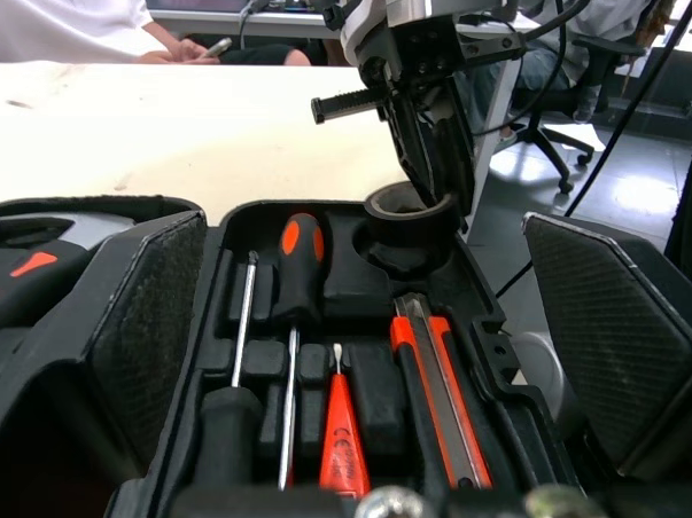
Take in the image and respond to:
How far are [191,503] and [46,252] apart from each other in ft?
0.704

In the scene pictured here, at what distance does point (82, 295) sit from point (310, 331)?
15.6 centimetres

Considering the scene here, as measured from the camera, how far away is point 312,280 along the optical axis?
22.7cm

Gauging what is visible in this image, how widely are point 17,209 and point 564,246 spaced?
28.5 centimetres

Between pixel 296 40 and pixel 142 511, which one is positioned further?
pixel 296 40

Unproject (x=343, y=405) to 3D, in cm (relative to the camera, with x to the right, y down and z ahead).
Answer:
(-0.1, 5.7, 17.6)

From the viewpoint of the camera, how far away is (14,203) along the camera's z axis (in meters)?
0.252

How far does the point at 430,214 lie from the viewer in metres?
0.240

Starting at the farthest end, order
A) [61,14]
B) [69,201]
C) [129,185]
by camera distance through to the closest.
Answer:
1. [61,14]
2. [129,185]
3. [69,201]

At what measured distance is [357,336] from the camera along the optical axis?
223mm

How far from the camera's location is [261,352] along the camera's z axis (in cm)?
19.2

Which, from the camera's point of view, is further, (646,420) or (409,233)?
(409,233)

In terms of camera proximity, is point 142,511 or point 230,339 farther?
point 230,339

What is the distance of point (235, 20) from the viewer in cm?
106.9

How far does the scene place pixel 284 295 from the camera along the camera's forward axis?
217 mm

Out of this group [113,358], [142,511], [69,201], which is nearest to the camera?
[113,358]

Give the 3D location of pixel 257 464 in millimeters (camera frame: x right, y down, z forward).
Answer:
(-32, 74, 160)

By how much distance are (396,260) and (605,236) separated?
17.4cm

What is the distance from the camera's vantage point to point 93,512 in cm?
6.2

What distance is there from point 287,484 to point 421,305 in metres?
0.104

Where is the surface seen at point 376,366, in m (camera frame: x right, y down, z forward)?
(0.013, 0.045, 0.189)

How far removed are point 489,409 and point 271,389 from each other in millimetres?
87

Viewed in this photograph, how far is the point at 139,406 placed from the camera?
0.064 metres
